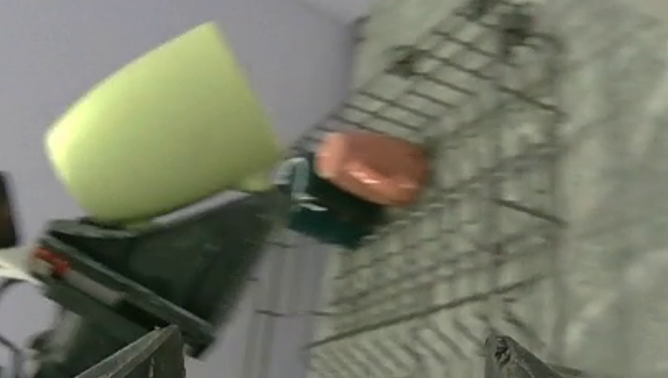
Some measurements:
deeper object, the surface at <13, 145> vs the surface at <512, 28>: the surface at <13, 145>
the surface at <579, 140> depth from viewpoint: 52.9 cm
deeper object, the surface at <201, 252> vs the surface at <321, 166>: the surface at <321, 166>
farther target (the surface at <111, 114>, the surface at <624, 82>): the surface at <624, 82>
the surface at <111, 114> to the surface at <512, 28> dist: 35.5 cm
